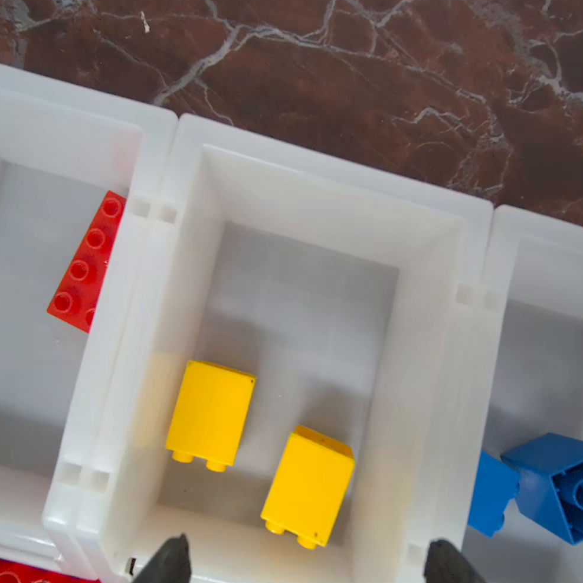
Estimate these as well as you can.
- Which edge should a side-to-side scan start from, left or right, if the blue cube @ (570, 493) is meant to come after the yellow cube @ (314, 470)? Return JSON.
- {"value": "left"}
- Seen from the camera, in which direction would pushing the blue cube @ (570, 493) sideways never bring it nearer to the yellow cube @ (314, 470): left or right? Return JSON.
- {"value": "right"}
